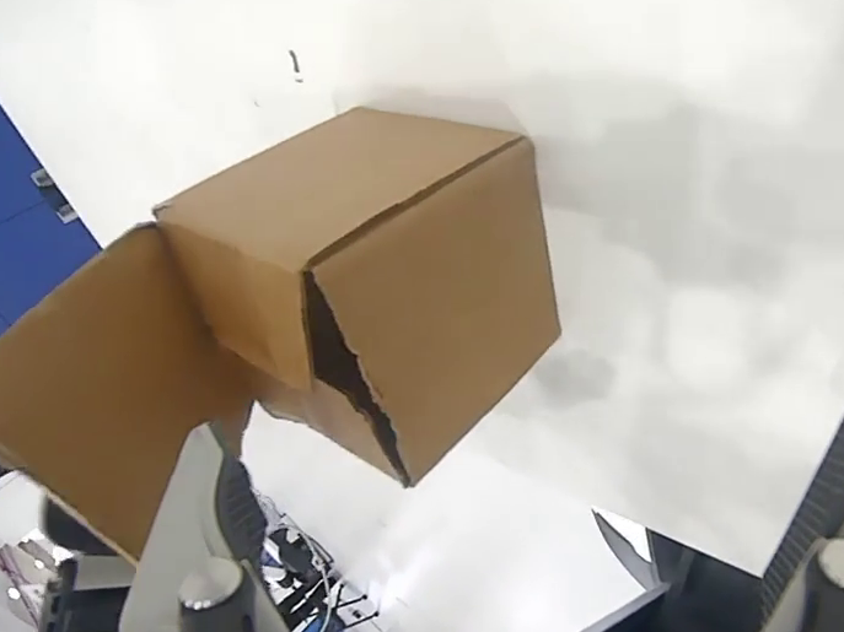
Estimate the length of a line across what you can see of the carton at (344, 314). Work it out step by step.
Physical size ≈ 15.4 cm
Opposite edges: (27, 474), (542, 216)
Apparent size = sqrt((542 - 27)^2 + (474 - 216)^2) = 576 px
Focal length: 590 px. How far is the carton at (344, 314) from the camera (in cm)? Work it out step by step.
Distance from the camera = focal length * physical size / apparent size = 590 * 15.4 / 576 = 15.8 cm
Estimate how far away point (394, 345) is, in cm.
15.2
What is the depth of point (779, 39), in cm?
11.6
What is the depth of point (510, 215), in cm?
17.2
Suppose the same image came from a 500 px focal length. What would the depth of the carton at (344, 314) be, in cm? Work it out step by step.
Distance from the camera = focal length * physical size / apparent size = 500 * 15.4 / 576 = 13.4 cm
